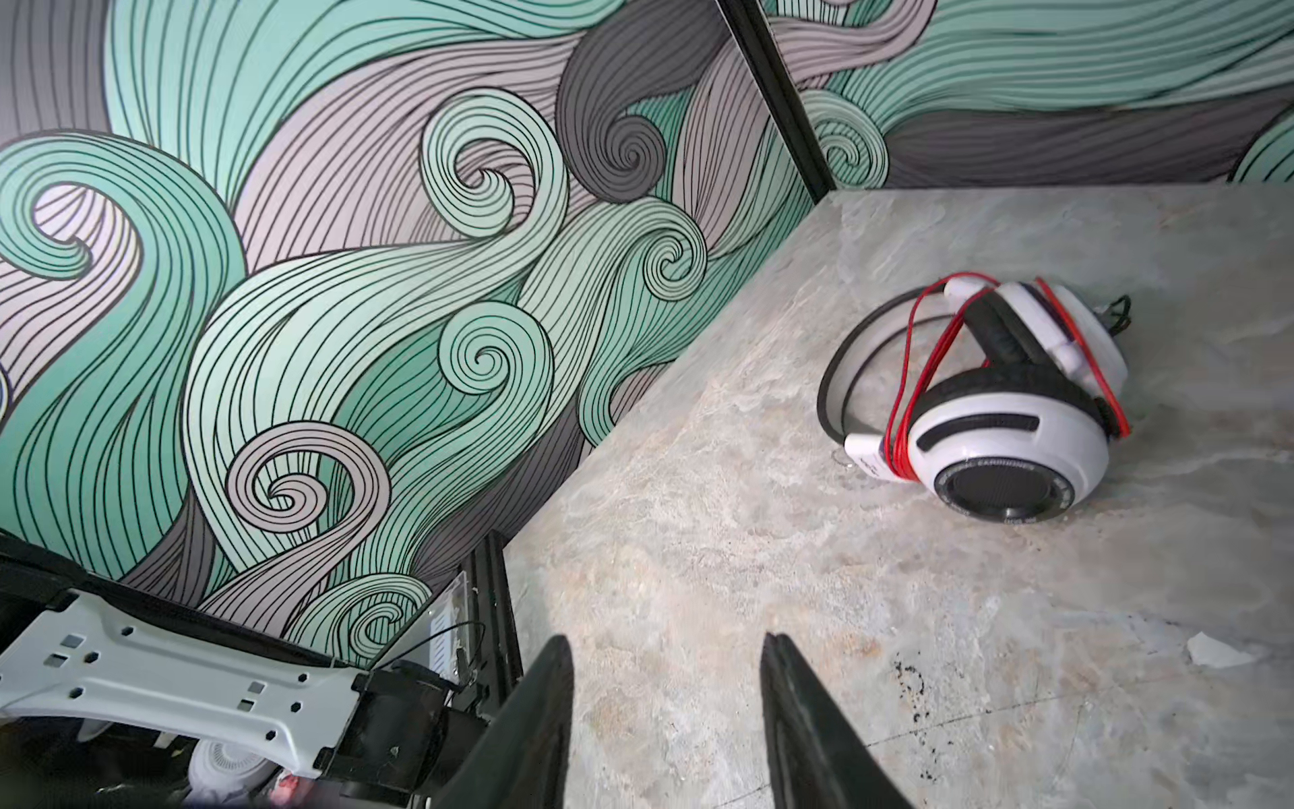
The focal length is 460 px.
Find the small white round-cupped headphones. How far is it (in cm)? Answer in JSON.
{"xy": [1004, 436], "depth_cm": 24.9}
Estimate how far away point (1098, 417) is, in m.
0.24
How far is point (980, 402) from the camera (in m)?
0.26
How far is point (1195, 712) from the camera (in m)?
0.21
